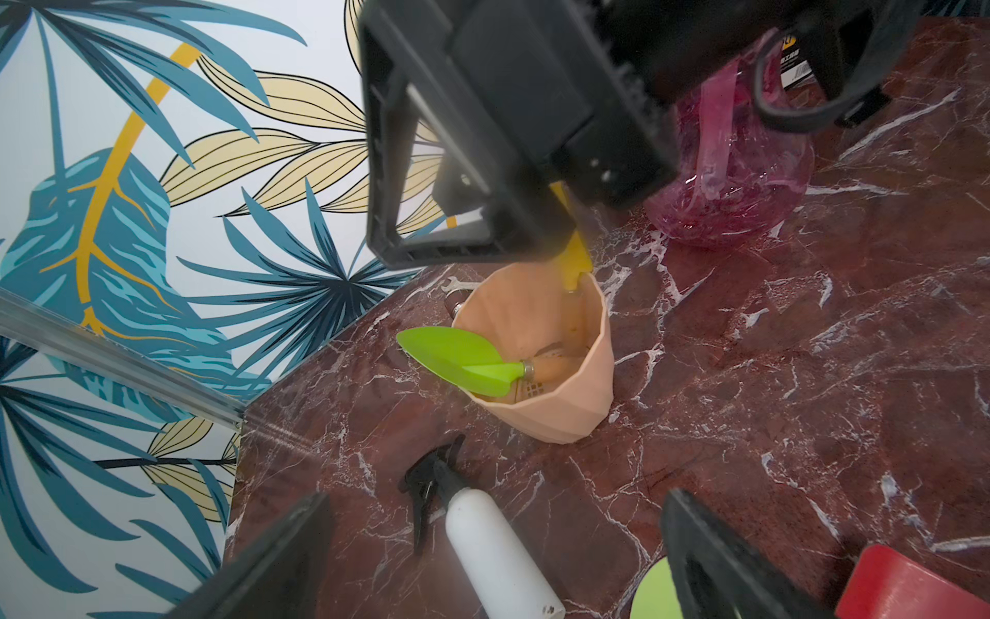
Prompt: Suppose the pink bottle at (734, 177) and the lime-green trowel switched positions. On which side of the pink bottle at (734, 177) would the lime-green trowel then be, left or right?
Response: Right

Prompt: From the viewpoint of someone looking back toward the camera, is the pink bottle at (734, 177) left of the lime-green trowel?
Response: Yes

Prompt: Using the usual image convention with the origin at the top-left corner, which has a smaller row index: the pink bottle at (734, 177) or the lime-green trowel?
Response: The pink bottle

